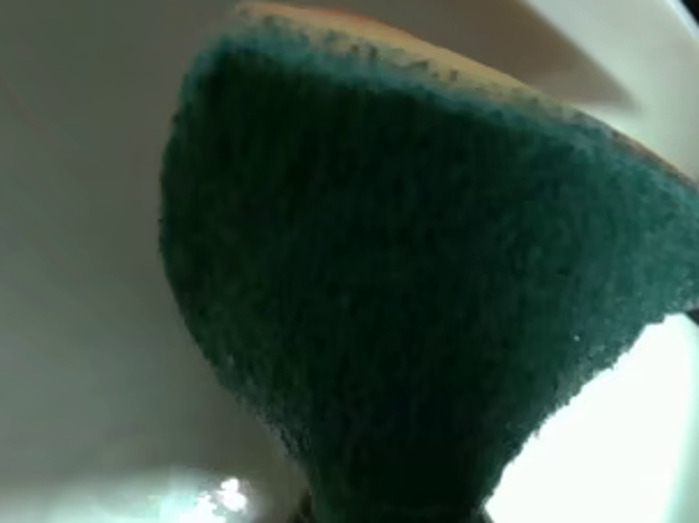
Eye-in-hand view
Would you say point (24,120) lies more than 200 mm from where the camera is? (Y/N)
N
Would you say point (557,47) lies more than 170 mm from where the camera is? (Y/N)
N
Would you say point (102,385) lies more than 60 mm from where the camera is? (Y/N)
Y
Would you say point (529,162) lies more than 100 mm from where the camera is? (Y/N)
N
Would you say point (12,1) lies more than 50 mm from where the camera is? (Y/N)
Y
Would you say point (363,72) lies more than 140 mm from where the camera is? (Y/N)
N
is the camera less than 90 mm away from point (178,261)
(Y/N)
Y
